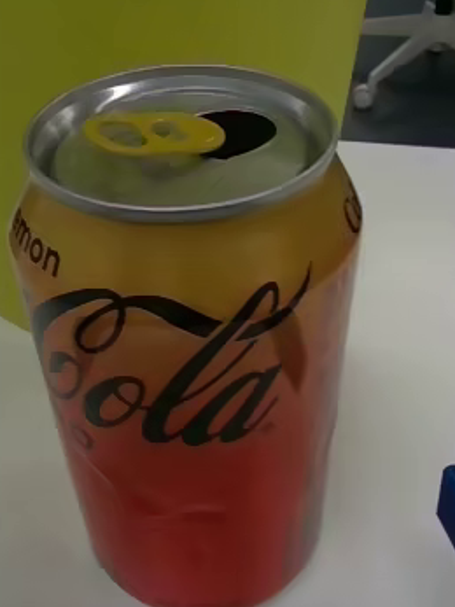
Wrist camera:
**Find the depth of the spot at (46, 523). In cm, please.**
19.4 centimeters

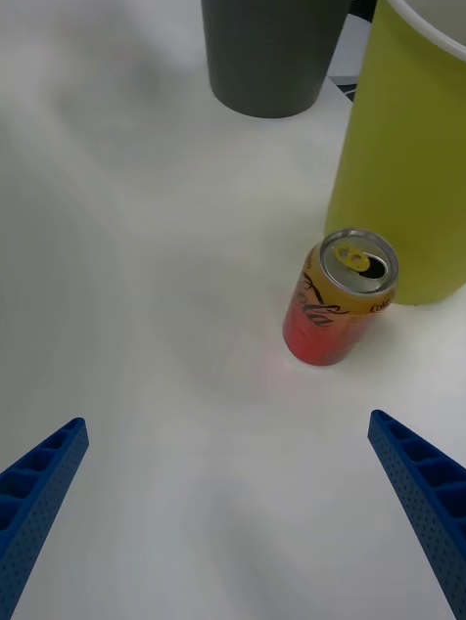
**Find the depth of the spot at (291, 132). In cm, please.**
49.3 centimeters

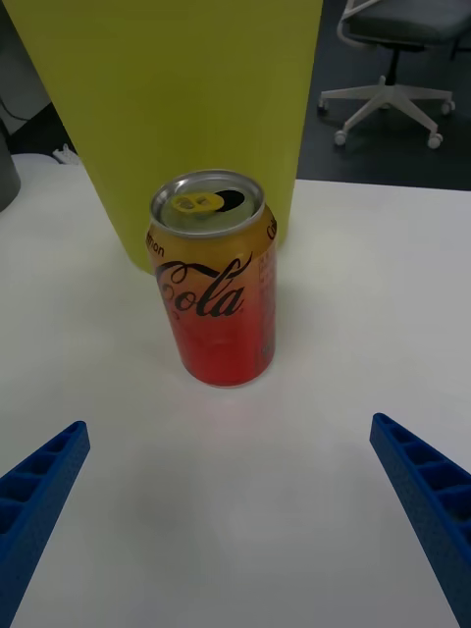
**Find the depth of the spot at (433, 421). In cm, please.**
22.2 centimeters

